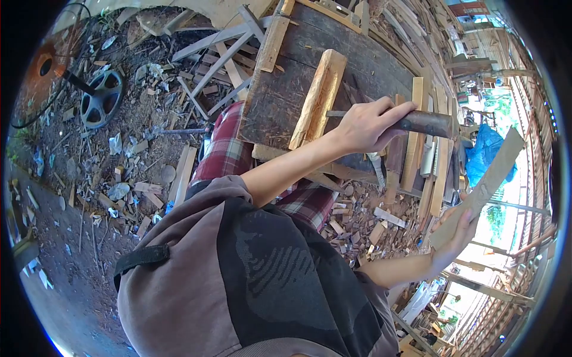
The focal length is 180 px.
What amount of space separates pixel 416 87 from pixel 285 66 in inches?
19.14

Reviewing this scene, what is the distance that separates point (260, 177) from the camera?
1.018ft

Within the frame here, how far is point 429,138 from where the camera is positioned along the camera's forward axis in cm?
50.1

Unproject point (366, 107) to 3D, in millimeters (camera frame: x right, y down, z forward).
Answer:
(122, -112, 235)

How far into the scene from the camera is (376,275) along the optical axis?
1.070ft

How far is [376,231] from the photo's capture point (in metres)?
1.507

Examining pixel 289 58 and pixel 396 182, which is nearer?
pixel 289 58

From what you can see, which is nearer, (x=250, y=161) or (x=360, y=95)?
(x=360, y=95)

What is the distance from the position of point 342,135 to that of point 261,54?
23.2 centimetres

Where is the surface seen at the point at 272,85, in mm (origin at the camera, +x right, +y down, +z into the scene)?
(-22, -197, 331)

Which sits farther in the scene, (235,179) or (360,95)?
(360,95)

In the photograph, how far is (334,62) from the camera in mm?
326

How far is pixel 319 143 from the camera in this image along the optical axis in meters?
0.305

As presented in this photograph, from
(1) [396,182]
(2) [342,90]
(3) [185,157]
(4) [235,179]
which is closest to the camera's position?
(4) [235,179]

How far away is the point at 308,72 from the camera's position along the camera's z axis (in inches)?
13.67

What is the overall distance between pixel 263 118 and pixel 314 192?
1.161 ft

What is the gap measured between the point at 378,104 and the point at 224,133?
1.401 ft

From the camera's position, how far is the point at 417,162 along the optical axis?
1.579ft

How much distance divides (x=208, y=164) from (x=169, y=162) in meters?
0.601

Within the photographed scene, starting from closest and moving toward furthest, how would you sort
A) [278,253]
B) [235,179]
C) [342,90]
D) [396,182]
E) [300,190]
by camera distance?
1. [278,253]
2. [235,179]
3. [342,90]
4. [396,182]
5. [300,190]

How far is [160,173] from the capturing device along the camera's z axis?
2.765ft

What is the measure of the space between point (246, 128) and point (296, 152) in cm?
10.9

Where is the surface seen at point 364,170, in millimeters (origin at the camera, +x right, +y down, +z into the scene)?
(212, -32, 448)
